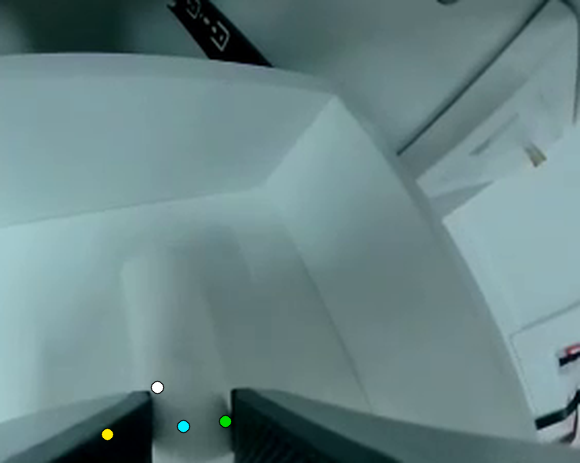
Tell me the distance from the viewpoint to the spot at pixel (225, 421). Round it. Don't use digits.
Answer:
nine centimetres
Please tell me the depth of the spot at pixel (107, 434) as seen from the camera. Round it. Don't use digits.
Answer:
five centimetres
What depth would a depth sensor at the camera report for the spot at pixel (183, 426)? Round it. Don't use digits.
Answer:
eight centimetres
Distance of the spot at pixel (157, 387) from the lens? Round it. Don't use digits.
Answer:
eight centimetres
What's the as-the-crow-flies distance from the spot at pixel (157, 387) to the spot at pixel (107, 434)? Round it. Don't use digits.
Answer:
three centimetres
